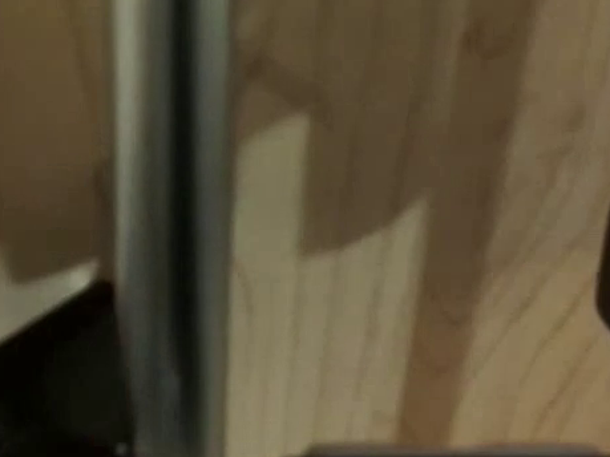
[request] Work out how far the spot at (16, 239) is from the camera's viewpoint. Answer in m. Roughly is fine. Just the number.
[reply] 0.14
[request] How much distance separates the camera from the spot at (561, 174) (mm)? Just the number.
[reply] 168
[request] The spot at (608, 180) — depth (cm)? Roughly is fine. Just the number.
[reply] 17
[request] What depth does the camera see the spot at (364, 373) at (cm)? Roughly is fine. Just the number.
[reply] 18
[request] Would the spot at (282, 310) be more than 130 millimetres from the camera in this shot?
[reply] yes
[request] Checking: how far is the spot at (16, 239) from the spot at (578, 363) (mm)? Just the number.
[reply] 113
